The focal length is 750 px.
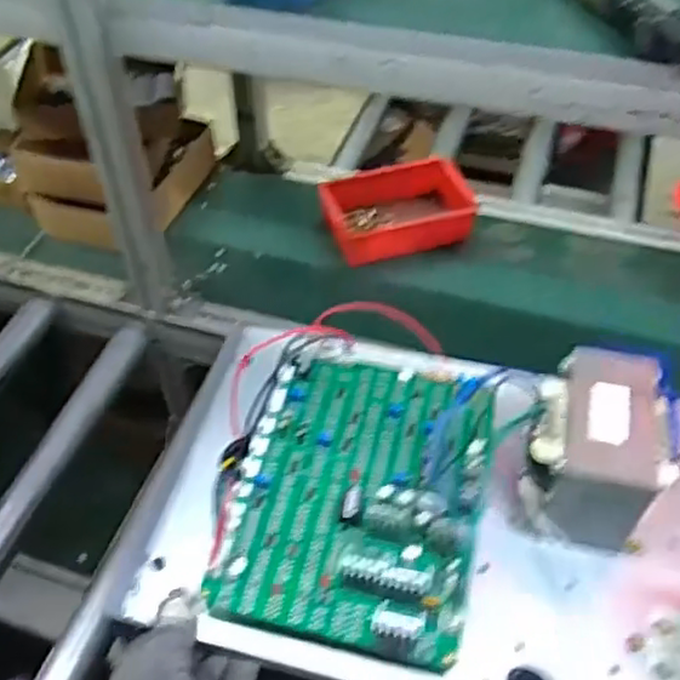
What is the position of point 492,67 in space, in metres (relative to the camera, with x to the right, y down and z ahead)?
(0.129, -0.231, 0.648)

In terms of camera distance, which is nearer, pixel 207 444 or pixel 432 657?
pixel 432 657

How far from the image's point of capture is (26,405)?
1.112m

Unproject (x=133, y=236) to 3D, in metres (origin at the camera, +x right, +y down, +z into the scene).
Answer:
(-0.241, -0.120, 0.866)

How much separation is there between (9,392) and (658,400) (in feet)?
2.985

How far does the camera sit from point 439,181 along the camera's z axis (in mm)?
1076

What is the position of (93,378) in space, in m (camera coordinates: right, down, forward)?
(-0.297, 0.047, 0.888)

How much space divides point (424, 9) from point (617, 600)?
57.0cm

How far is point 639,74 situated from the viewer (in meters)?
0.615

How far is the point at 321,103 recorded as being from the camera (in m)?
1.204

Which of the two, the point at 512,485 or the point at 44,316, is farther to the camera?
the point at 44,316

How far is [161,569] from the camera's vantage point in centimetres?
48.6

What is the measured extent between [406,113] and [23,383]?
898 millimetres

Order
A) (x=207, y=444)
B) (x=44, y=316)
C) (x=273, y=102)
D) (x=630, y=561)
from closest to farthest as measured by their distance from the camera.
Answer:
(x=630, y=561)
(x=207, y=444)
(x=44, y=316)
(x=273, y=102)

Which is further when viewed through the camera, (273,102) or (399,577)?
(273,102)

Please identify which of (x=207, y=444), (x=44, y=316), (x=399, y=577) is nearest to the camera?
(x=399, y=577)

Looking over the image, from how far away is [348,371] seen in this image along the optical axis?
57.1 centimetres

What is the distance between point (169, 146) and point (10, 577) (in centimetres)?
80.6

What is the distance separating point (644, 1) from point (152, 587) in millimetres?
572

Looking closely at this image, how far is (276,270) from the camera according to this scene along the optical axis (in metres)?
1.038

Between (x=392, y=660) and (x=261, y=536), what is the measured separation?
0.362 feet

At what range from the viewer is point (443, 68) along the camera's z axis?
0.658 meters

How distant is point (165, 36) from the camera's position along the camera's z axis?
2.443ft
